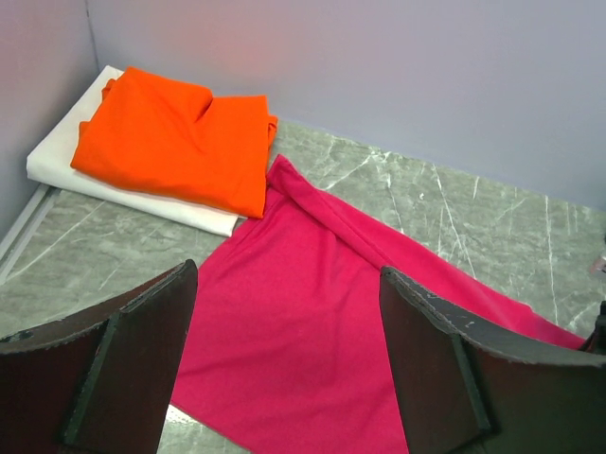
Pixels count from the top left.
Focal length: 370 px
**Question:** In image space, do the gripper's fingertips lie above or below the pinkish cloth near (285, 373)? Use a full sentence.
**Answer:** The gripper's fingertips appear above the pinkish cloth near (285, 373) in the photo.

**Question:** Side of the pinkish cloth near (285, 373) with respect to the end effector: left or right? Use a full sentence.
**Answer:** Relative to the gripper, the pinkish cloth is on the left.

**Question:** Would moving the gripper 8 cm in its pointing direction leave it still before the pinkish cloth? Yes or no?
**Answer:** No

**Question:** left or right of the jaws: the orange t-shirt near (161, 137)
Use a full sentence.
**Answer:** The orange t-shirt lies to the gripper's left.

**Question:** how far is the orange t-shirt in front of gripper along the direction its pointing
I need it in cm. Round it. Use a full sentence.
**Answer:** The along-axis distance from the fingertips to the orange t-shirt works out to 31 cm.

